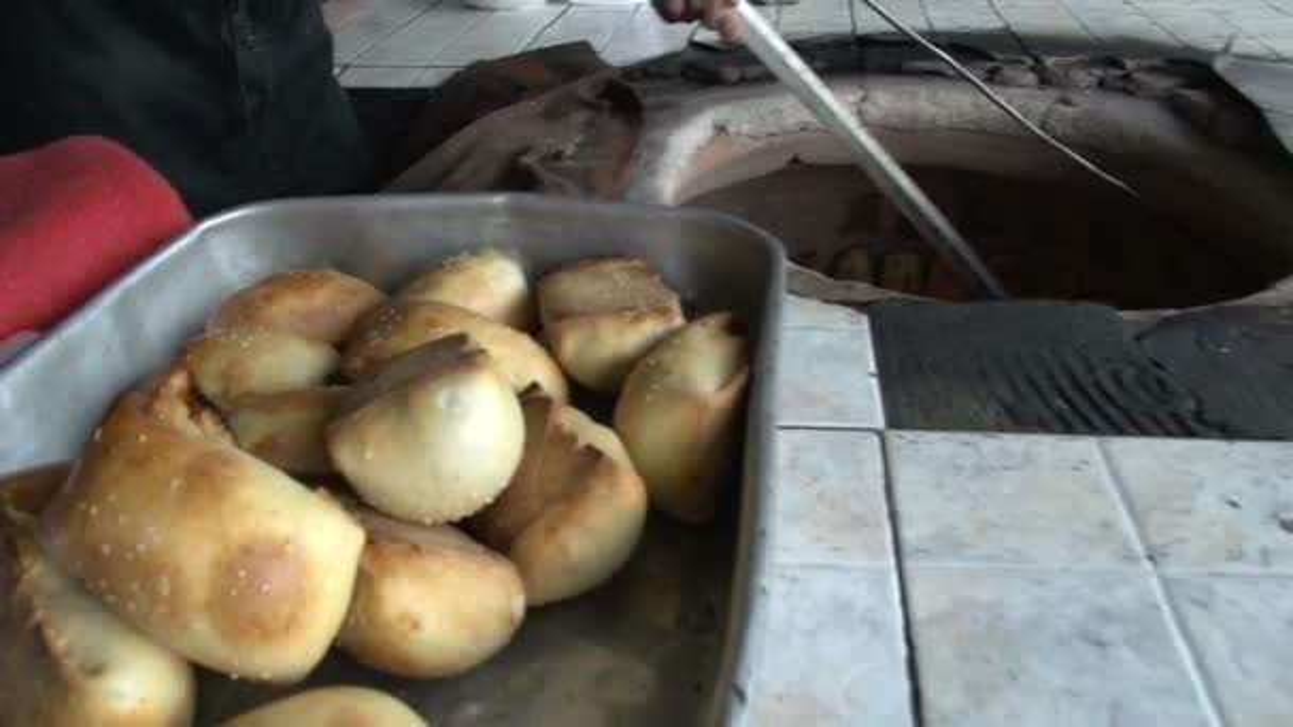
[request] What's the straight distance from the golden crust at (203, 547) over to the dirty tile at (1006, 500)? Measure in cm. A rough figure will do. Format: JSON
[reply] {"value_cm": 38}
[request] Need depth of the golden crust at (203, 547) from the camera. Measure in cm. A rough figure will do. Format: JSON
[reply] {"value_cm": 54}
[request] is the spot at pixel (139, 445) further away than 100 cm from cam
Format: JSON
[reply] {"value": false}
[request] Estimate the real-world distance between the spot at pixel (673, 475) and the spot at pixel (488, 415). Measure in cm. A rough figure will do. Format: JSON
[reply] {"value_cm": 8}
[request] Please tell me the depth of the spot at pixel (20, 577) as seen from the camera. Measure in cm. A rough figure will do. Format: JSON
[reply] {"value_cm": 56}
